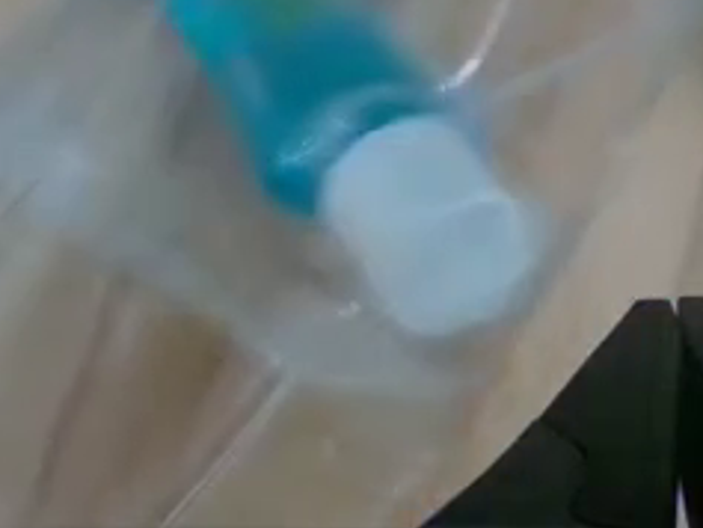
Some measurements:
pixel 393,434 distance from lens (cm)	20.3
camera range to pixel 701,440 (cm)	8.4
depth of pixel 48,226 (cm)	18.8
